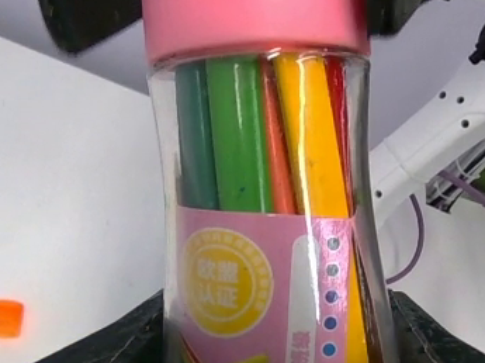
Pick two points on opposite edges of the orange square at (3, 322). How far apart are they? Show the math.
Physical span ≈ 3.3 cm
Edge pixels: (2, 336), (6, 300)
Apparent span = sqrt((6 - 2)^2 + (336 - 300)^2) = 36 px
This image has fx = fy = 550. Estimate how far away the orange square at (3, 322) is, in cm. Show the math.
Depth = focal length * physical span / apparent span = 550 * 3.3 / 36 = 50.4 cm
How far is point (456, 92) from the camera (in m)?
0.49
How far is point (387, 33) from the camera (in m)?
0.09
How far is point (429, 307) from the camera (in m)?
0.76
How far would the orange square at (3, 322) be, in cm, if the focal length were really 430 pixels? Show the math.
Depth = focal length * physical span / apparent span = 430 * 3.3 / 36 = 39.4 cm
